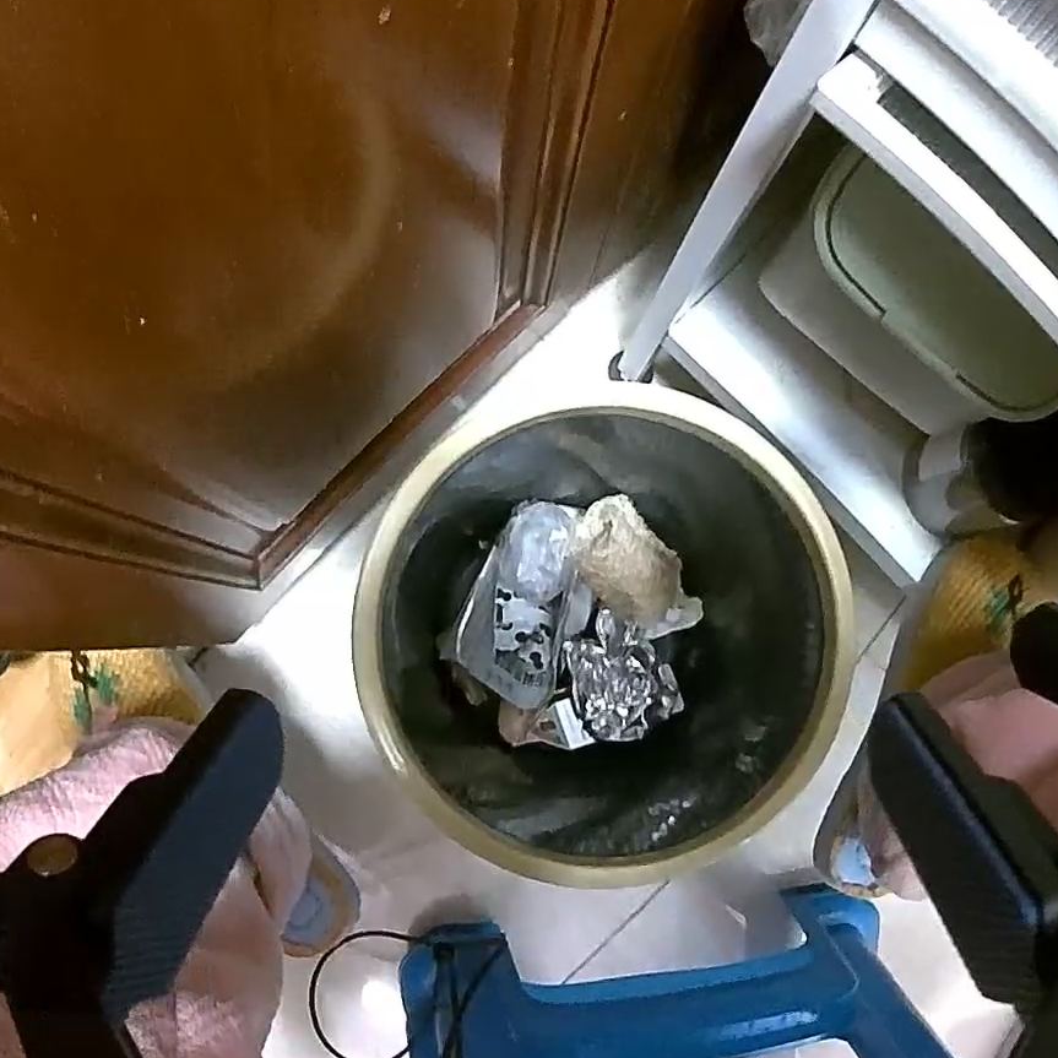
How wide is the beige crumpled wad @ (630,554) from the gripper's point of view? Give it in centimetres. 6.0
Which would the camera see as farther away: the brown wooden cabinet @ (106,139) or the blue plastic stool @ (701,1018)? blue plastic stool
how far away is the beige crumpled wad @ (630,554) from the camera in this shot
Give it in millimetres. 504
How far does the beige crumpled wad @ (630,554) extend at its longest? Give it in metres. 0.105
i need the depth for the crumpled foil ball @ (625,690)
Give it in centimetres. 49.9
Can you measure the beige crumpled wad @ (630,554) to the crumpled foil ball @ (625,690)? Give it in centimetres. 9.3
